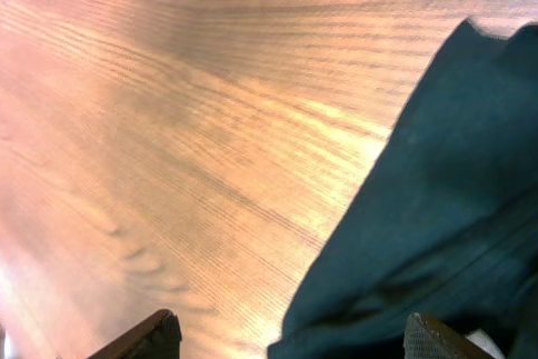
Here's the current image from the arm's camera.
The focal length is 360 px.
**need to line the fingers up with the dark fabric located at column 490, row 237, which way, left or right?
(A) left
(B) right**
B

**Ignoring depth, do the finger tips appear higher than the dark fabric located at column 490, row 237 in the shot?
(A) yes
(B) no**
B

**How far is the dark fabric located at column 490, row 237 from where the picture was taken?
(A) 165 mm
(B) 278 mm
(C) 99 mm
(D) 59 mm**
A

